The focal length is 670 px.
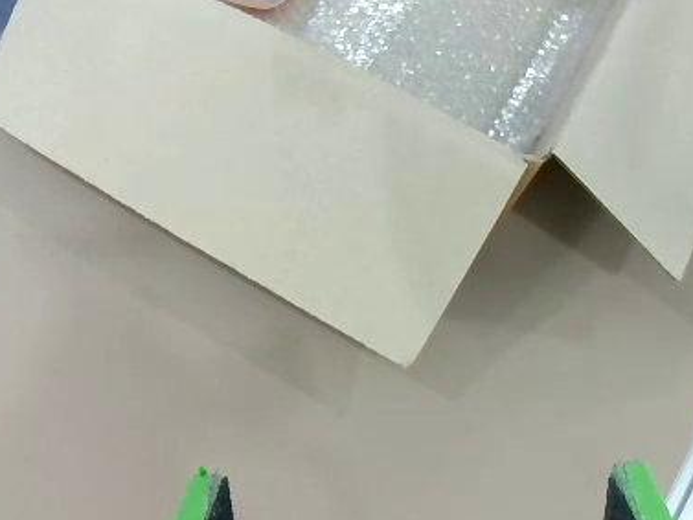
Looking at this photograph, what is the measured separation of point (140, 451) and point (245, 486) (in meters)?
0.069

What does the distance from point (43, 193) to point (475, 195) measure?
29.4 centimetres

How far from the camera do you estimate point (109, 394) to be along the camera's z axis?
0.398 meters

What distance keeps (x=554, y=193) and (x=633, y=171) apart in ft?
0.305

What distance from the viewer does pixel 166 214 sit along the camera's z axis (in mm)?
372

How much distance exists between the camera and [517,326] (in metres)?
0.411

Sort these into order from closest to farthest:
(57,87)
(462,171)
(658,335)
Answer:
1. (462,171)
2. (57,87)
3. (658,335)

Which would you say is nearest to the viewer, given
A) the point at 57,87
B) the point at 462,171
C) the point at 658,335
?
the point at 462,171

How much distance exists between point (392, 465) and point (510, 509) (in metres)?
0.079

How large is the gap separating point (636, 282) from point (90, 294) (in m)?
0.362

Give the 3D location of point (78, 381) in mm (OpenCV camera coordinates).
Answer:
(-173, 75, 400)

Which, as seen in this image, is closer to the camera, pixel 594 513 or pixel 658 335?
pixel 594 513

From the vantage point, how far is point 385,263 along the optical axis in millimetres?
349

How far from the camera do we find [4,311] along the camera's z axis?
1.346 feet

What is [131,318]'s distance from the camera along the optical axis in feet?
1.347

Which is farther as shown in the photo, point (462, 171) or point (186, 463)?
point (186, 463)

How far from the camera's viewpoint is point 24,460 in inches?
15.17

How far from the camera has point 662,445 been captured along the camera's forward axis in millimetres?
391

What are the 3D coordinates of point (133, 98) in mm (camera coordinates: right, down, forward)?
(-125, -95, 370)

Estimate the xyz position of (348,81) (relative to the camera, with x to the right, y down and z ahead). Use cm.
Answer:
(0.0, -9.4, 34.4)

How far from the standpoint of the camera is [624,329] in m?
0.411

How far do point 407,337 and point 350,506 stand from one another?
116mm
